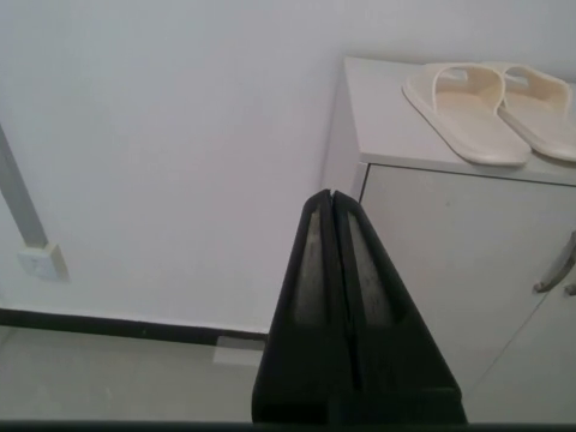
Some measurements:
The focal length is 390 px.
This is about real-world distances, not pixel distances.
- measured distance the spot at pixel (63, 376) to the spot at pixel (364, 17): 80.5 centimeters
- nearer of the spot at pixel (87, 192) and the spot at pixel (538, 210): The spot at pixel (538, 210)
- the spot at pixel (546, 96) depth (from camera): 35.2 centimeters
